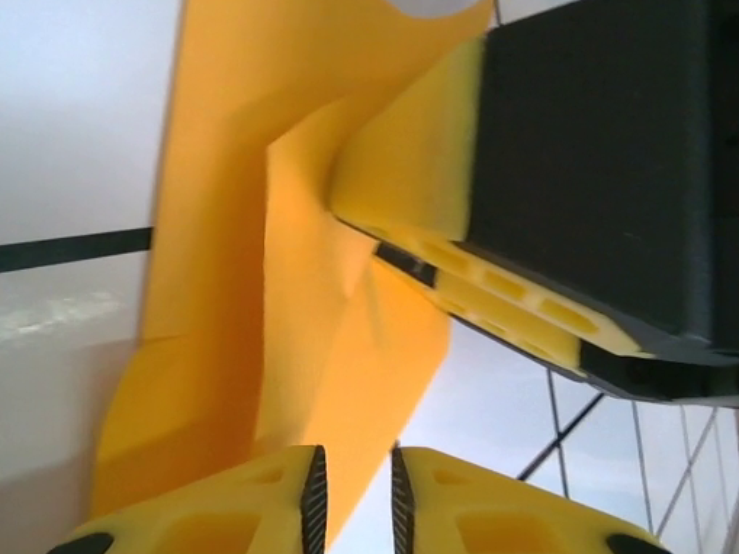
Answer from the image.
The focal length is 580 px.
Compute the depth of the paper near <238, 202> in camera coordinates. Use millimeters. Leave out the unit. 115
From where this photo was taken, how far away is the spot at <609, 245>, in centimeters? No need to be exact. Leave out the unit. 8
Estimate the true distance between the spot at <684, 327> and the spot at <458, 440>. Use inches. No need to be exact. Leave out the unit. 4
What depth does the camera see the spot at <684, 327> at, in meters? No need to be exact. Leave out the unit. 0.08
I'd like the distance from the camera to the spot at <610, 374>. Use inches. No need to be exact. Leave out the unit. 5
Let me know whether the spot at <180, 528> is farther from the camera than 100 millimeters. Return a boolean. False
